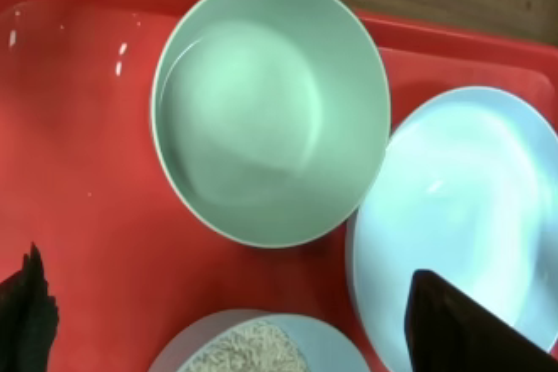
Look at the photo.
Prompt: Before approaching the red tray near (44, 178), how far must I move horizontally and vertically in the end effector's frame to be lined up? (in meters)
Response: left: 0.083 m / down: 0.066 m

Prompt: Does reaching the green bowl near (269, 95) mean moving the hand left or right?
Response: right

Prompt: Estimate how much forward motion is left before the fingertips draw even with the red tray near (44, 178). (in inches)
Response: ~5.4 in

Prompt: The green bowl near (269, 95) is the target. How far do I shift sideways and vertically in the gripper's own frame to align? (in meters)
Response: right: 0.021 m / down: 0.052 m

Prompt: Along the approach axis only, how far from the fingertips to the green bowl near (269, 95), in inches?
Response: ~7.7 in

